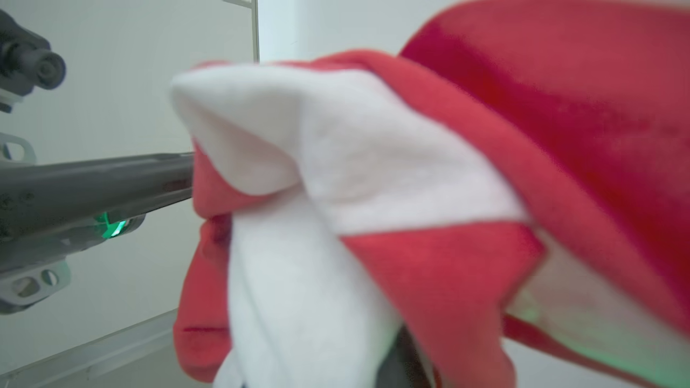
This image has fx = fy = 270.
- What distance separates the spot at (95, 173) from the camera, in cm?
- Roughly 9.3 cm.
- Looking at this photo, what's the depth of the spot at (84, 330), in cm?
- 57.3 cm.
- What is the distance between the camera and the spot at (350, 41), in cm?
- 64.9 cm, roughly.
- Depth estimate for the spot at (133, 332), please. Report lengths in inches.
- Approximately 24.3 in.
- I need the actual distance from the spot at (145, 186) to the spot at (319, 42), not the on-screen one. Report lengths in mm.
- roughly 783 mm
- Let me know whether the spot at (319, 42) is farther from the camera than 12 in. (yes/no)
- yes
